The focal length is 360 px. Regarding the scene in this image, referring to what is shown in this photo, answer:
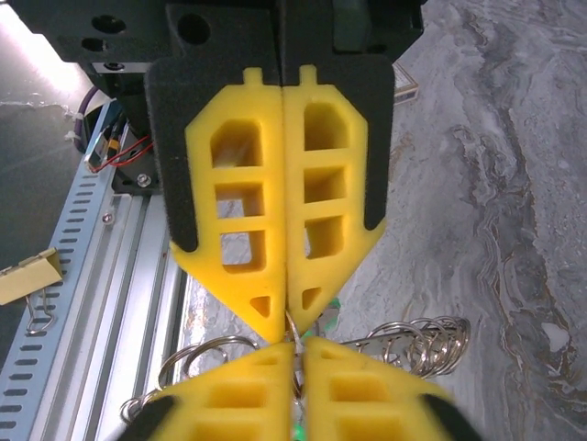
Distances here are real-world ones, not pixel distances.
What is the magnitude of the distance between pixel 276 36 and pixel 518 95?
43.7cm

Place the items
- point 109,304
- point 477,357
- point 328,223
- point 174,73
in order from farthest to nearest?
1. point 109,304
2. point 477,357
3. point 328,223
4. point 174,73

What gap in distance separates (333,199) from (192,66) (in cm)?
4.1

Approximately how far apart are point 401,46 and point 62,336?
1.067ft

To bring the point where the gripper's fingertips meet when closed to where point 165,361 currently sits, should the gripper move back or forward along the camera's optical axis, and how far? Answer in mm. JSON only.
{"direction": "forward", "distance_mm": 185}

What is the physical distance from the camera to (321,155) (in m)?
0.081

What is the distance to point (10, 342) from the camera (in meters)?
0.292

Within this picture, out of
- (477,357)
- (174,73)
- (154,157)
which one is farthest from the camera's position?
(154,157)

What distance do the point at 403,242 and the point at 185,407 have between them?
284 mm

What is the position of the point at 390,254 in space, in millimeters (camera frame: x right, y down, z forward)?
(84, 30, 315)

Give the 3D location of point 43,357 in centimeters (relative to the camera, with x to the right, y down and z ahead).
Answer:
(-20.1, 11.0, 28.4)

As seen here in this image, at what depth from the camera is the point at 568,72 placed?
1.391 feet

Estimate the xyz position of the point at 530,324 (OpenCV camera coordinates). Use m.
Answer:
(0.184, 0.081, 0.277)

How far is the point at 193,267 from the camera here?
3.08 inches

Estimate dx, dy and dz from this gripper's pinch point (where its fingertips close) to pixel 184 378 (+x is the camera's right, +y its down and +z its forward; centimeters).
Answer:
(-8.4, 8.4, 17.7)

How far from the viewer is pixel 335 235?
3.58 inches

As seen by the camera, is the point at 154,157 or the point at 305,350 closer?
the point at 305,350

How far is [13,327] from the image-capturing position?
0.298 meters

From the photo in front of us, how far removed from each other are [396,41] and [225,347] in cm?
24.7

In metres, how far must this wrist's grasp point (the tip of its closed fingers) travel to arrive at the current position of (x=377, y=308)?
0.211

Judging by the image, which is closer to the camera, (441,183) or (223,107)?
(223,107)

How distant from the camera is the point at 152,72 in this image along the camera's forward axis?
0.220 ft

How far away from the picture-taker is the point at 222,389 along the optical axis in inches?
2.79

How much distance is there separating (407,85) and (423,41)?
117mm

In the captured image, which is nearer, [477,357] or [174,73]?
[174,73]

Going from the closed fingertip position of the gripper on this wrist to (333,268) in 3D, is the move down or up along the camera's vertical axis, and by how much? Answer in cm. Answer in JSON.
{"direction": "up", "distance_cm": 2.4}

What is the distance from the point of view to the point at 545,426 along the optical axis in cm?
24.2
